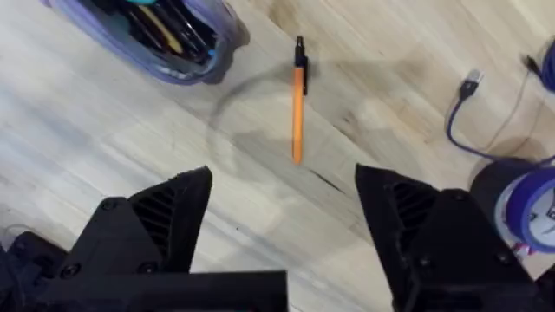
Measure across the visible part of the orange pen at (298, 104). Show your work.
Physical size ~ 14.4 cm
Endpoints: (296, 164), (302, 37)
Size in pixels = sqrt((302 - 296)**2 + (164 - 37)**2) = 127 px
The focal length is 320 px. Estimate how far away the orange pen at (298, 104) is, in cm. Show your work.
Depth = focal length * physical size / size in pixels = 320 * 14.4 / 127 = 36.3 cm
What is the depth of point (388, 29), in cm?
35.0
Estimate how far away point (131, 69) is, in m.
0.348
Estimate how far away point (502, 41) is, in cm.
36.0
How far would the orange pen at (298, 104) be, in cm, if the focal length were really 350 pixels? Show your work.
Depth = focal length * physical size / size in pixels = 350 * 14.4 / 127 = 39.7 cm
